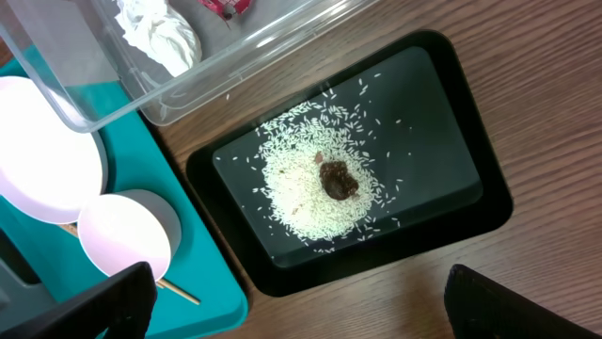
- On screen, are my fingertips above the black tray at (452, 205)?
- no
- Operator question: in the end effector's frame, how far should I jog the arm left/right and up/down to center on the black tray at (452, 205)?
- right by 16 cm / down by 9 cm
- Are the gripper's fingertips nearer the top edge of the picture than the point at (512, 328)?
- yes
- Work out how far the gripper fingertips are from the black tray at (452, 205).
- 27 cm
